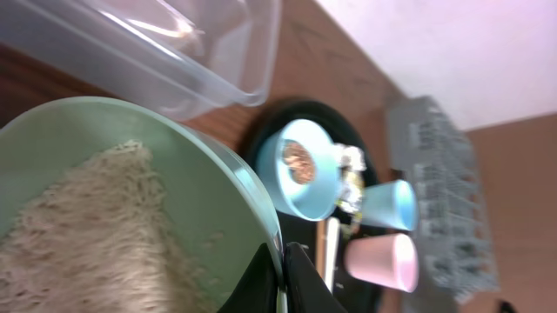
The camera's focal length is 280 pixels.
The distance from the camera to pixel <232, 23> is 11.2 inches.
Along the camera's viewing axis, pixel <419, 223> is 23.1 inches out.
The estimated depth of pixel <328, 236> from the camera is 16.3 inches.
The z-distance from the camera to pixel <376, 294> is 18.8 inches.
